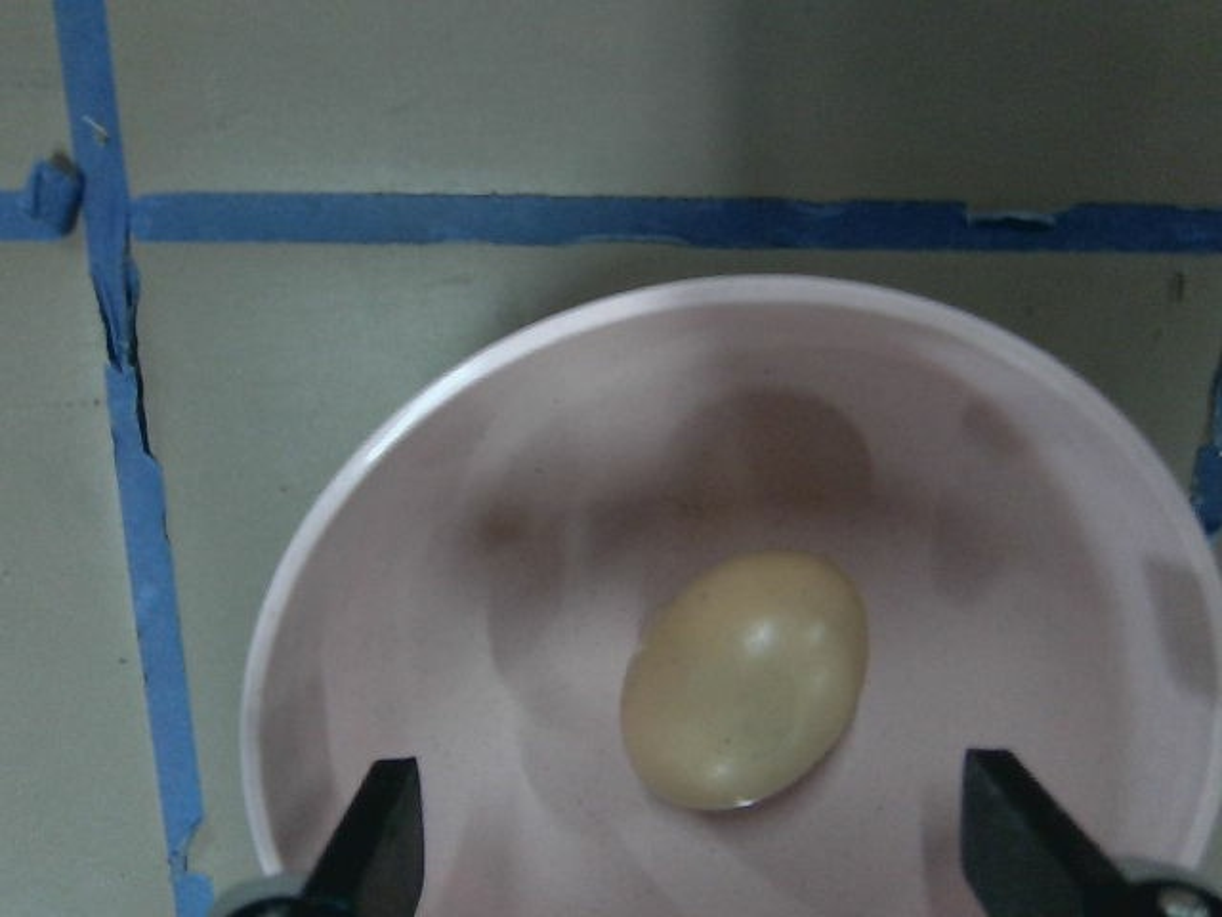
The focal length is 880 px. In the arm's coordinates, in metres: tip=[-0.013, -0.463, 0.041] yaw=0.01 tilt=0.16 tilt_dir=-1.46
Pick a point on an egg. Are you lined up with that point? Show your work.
Egg: at (745, 679)
Going straight down, the gripper lands at: (680, 753)
Gap right in the image ≈ 0.012 m
Gap up in the image ≈ 0.015 m
Image right, in the arm's axes = (cos(yaw), sin(yaw)) = (cos(0.01), sin(0.01)) = (1.000, 0.010)
Image up, in the arm's axes = (-sin(yaw), cos(yaw)) = (-0.010, 1.000)
Move = gap right * image right + gap up * image up = 0.012 * (1.000, 0.010) + 0.015 * (-0.010, 1.000) = (0.012, 0.015) m
Goal = tip + move = (-0.013, -0.463) + (0.012, 0.015) = (-0.001, -0.448) m
Length of the move = sqrt(0.012^2 + 0.015^2) = 0.019 m
Lined up (within 0.02 m)? 0.019 < 0.02, so yes
